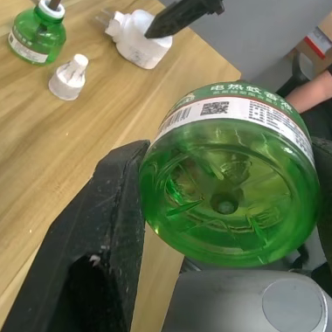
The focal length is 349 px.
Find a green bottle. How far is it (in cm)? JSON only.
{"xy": [227, 168], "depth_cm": 8.1}
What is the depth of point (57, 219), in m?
0.066
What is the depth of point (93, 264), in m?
0.057
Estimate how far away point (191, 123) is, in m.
0.082
